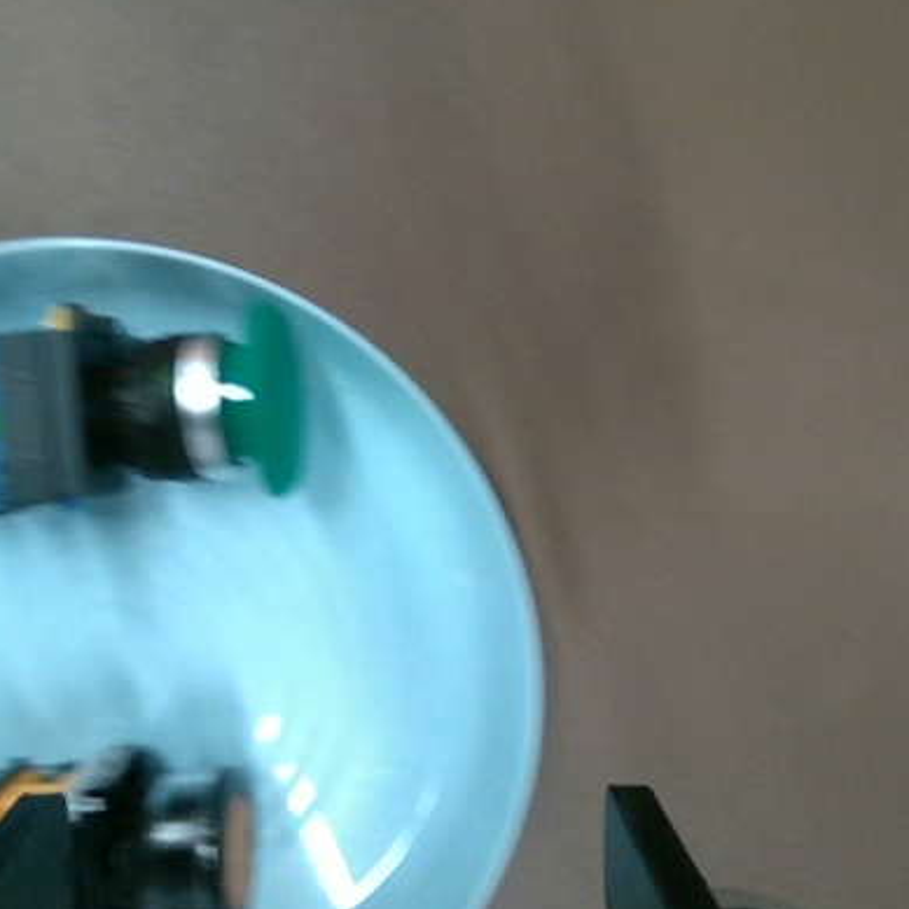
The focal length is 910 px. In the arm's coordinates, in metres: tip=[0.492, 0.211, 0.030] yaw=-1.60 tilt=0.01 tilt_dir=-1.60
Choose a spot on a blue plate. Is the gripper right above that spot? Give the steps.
Blue plate: at (332, 641)
Where the gripper would land: (352, 731)
Offset right in the image ≈ -0.004 m
Offset up in the image ≈ 0.020 m
Image right, in the arm's axes = (cos(yaw), sin(yaw)) = (cos(-1.60), sin(-1.60)) = (-0.029, -1.000)
Image up, in the arm's axes = (-sin(yaw), cos(yaw)) = (1.000, -0.029)
Move = offset right × image right + offset up × image up = -0.004 × (-0.029, -1.000) + 0.020 × (1.000, -0.029) = (0.020, 0.003) m
Goal = tip + move = (0.492, 0.211) + (0.020, 0.003) = (0.512, 0.214) m
Length of the move = √(0.020² + 0.003²) = 0.02022 m
Lined up (within 0.02 m)? 0.02022 ≥ 0.02, so no
